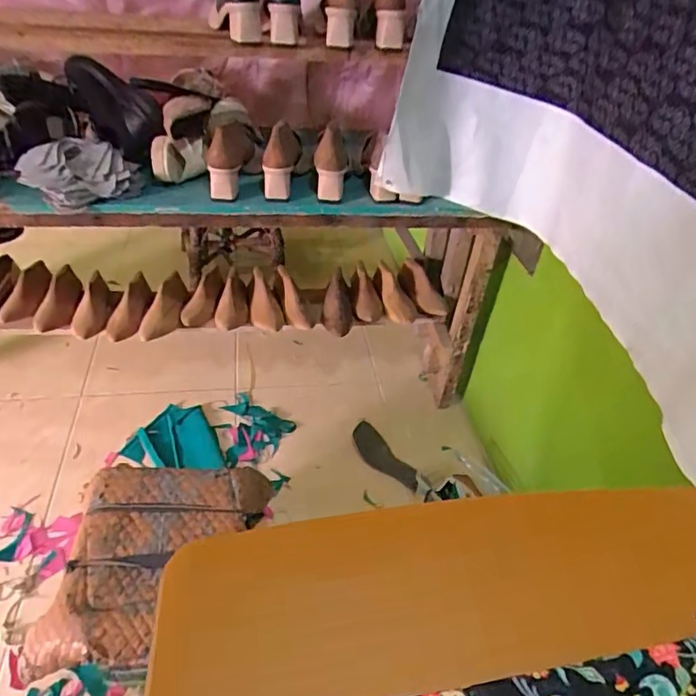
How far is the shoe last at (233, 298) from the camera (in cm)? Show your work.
Endpoints: (234, 267), (216, 326)
True size ≈ 16.0 cm
Size in pixels = √((234 - 216)² + (326 - 267)²) = 62 px
Focal length ≈ 550 px
Depth = focal length × true size / size in pixels = 550 × 16.0 / 62 = 141.9 cm
